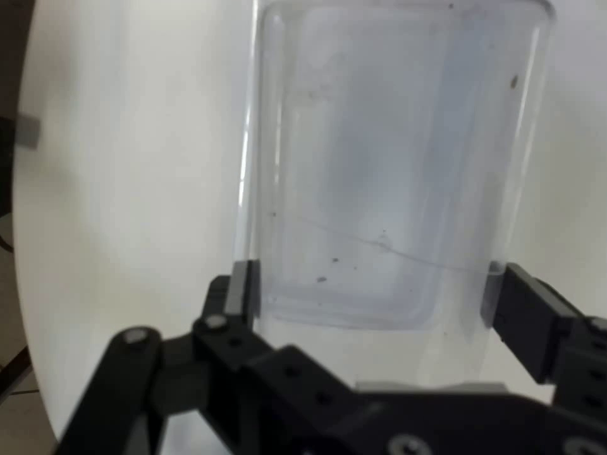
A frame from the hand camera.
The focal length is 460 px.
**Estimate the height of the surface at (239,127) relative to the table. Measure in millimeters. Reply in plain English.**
It's 0 mm up.

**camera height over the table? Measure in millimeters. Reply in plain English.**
It's 220 mm up.

